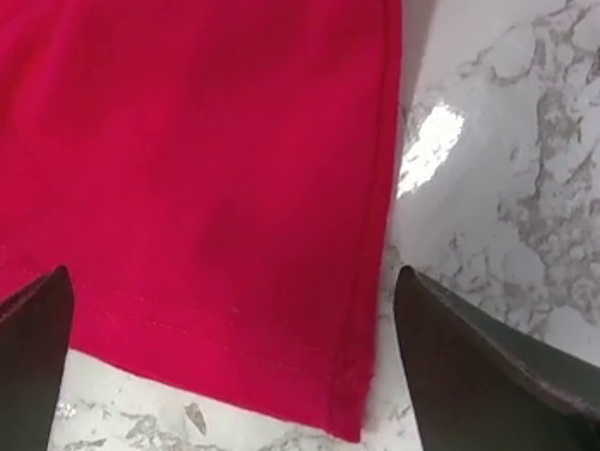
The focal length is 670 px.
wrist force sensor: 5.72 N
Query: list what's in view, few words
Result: red hemmed cloth, marbled glossy surface, two dark gripper fingers
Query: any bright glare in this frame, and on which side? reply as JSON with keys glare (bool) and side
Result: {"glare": true, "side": "right"}
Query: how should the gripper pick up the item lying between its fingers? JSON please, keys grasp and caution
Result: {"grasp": "pinch the fabric near the hemmed corner and lift gently", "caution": "it lies flat, so avoid pressing the fingertips hard into the surface below"}
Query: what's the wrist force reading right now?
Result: The wrist force sensor reads 5.72 N.
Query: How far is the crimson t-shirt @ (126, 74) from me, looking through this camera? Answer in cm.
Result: 16.3 cm.
